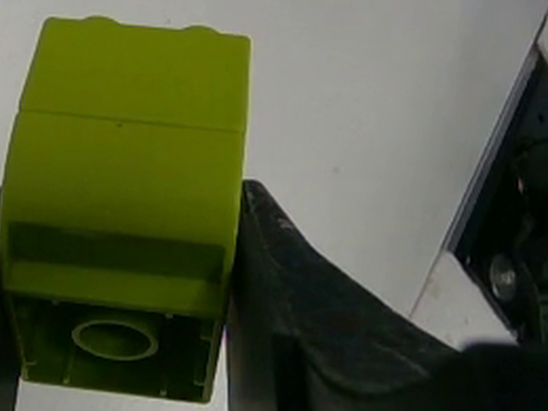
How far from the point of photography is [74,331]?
121 millimetres

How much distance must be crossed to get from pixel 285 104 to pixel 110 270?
1.099ft

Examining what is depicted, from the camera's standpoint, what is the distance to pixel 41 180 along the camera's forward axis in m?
0.10

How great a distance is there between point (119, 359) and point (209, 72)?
4.5 cm

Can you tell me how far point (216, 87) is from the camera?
113 mm

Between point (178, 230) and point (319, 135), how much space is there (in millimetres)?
353

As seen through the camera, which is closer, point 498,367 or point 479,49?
point 498,367

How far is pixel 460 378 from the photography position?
0.127 feet

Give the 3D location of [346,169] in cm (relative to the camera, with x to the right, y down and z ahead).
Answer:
(3.9, -2.1, 46.6)

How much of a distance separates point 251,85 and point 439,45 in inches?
6.95

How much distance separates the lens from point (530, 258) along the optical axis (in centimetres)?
57.5

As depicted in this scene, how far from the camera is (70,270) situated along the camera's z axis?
10.9cm

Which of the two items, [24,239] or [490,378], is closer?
[490,378]

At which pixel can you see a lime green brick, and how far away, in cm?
(125, 190), 10.4 cm

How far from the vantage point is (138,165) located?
106mm

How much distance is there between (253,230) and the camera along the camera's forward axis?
11.8 centimetres

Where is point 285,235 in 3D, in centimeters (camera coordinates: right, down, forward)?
(0.1, 0.4, 11.8)

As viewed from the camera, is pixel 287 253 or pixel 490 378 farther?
pixel 287 253
